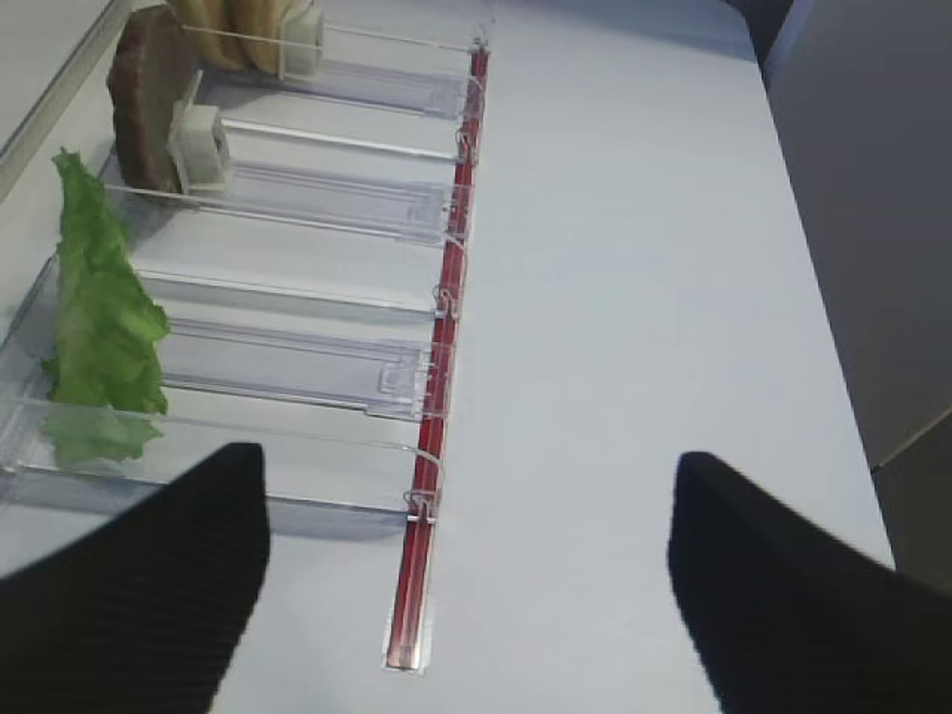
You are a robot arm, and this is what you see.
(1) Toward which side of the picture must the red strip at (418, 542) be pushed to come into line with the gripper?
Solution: right
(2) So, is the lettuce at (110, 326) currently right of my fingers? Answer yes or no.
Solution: no
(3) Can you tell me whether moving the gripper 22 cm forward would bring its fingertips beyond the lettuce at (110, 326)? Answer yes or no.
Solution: yes
